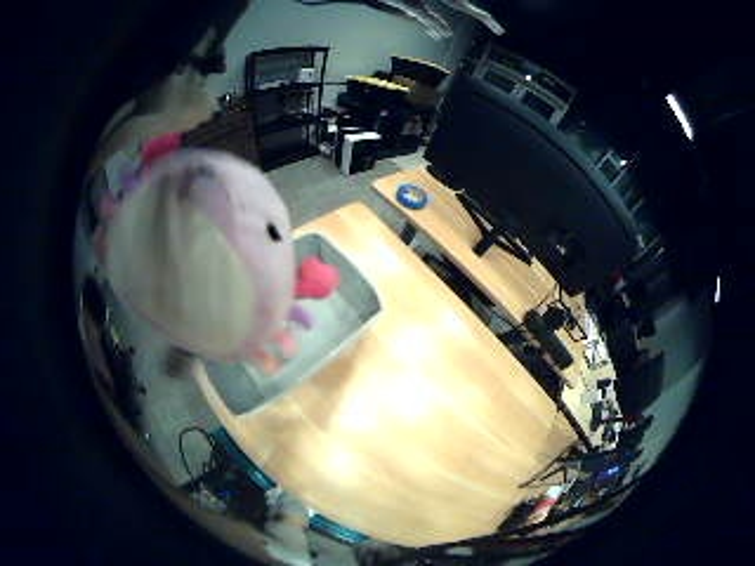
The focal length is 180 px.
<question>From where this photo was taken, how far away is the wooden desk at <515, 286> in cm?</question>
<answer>approximately 56.3 centimeters</answer>
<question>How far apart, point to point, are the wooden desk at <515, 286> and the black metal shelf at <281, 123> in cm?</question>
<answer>approximately 250.0 centimeters</answer>
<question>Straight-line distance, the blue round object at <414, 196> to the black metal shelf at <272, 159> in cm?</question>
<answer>approximately 217.1 centimeters</answer>
